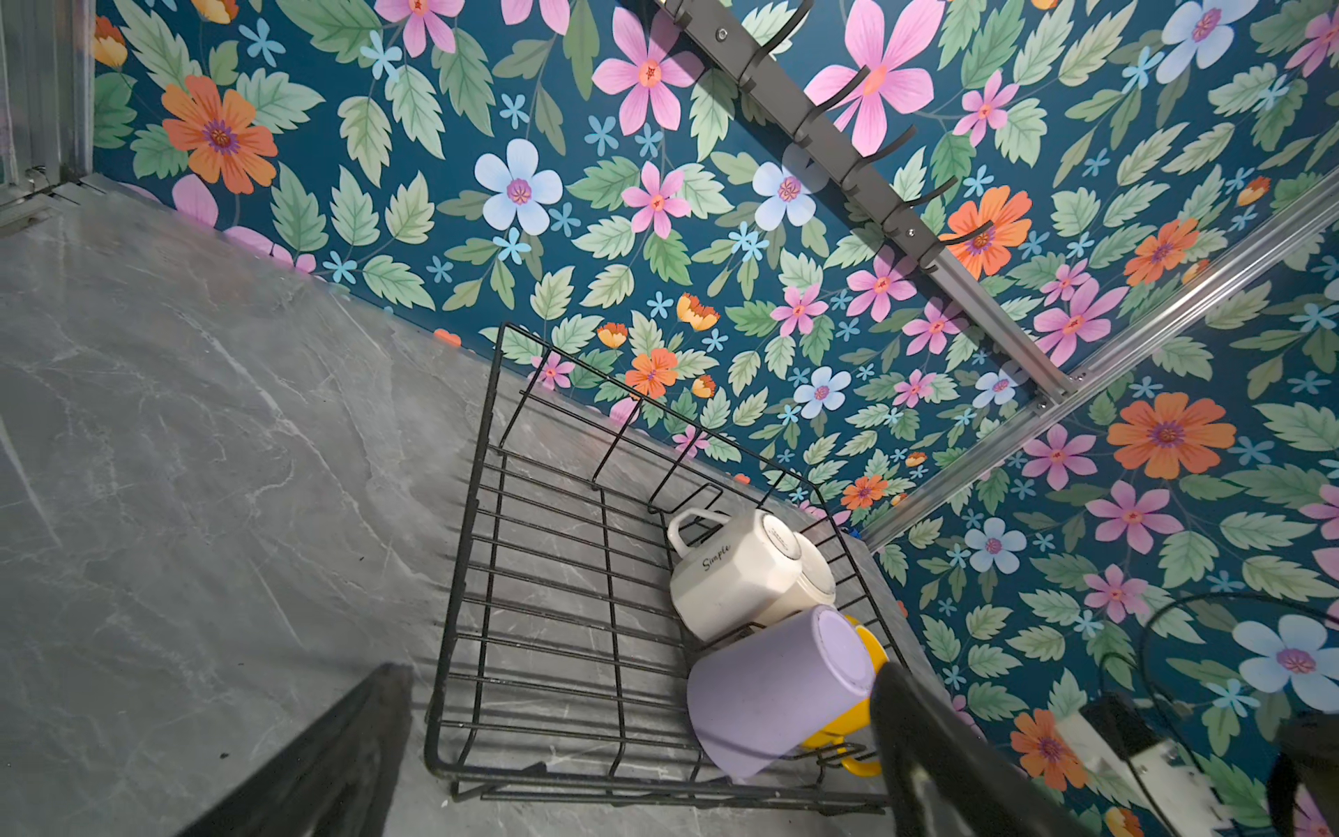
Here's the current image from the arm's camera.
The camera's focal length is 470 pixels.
**Output the position of the lilac tumbler relative to the camera: x, y, z in cm, axes x right, y down, z forward.**
[10.4, 16.4, 32.5]

**Estimate where the wallpaper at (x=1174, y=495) is relative to the camera in 3D, returning x, y, z in cm with axes x right, y down, z forward.**
[71.6, 9.0, 62.7]

